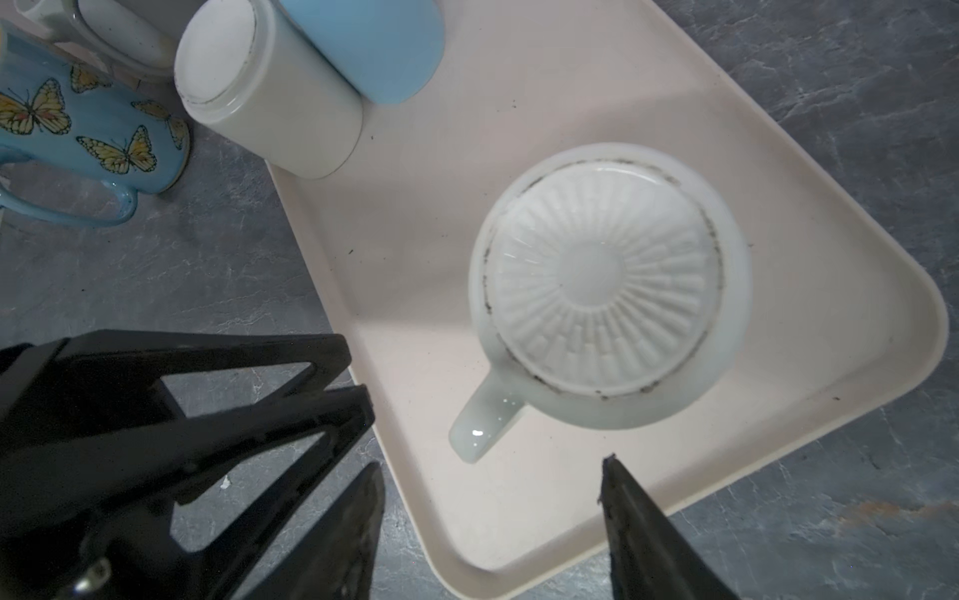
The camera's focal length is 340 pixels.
Q1. how far should the hand go to the side and up or down to be in front of the tray at column 554, row 76
A1. Right: 4.1 centimetres and up: 10.6 centimetres

Q2. Fingertips to the handle at column 125, row 192: how far?
A2. 43.1 centimetres

Q3. How far would the fingers have to move in a straight line to touch the blue butterfly mug at column 88, row 136?
A3. 40.8 centimetres

